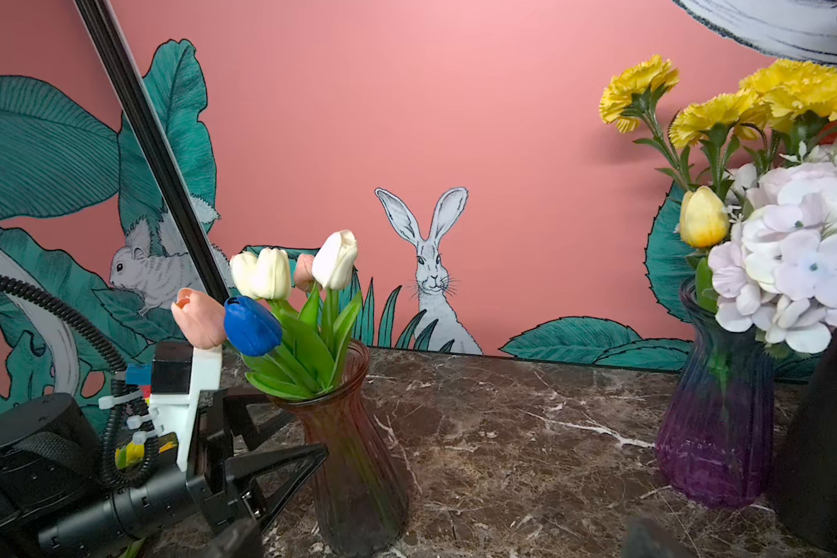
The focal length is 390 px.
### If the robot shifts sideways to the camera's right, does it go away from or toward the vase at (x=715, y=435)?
toward

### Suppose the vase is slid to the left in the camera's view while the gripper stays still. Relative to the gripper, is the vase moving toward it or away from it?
toward it

